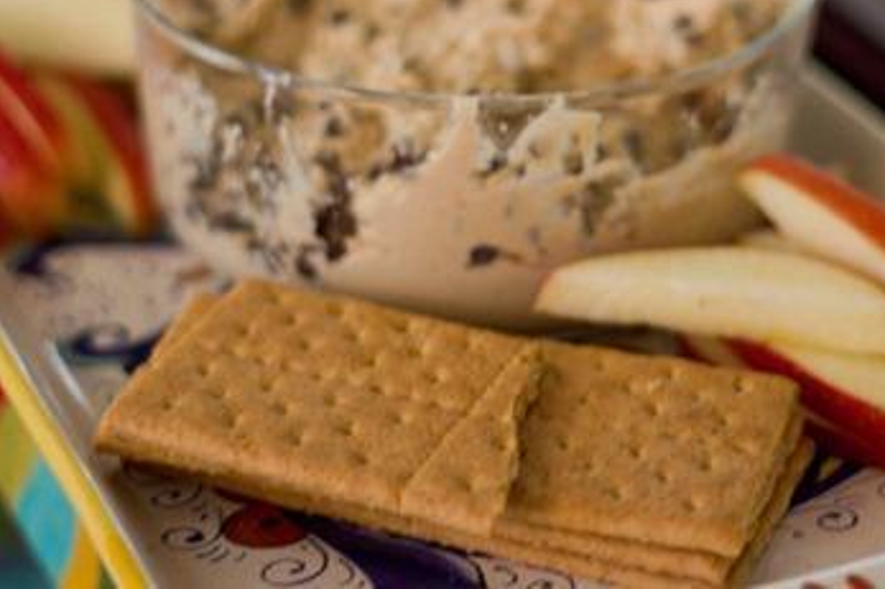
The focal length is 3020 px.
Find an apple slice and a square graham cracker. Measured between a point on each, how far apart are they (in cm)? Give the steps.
Apple slice: at (728, 297), depth: about 57.8 cm
Square graham cracker: at (332, 404), depth: about 55.1 cm
Gap in the image plane: about 7.7 cm
Depth gap = 57.8 - 55.1 = 2.7 cm
Total distance = sqrt(gap in the image plane^2 + depth gap^2) = sqrt(7.7^2 + 2.7^2) = 8.2 cm
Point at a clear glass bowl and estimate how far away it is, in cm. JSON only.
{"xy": [445, 151], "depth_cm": 58.9}
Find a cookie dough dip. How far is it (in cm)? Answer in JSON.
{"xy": [455, 75], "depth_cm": 62.2}
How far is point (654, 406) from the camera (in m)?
0.56
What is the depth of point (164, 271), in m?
0.65
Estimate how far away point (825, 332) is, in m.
0.57
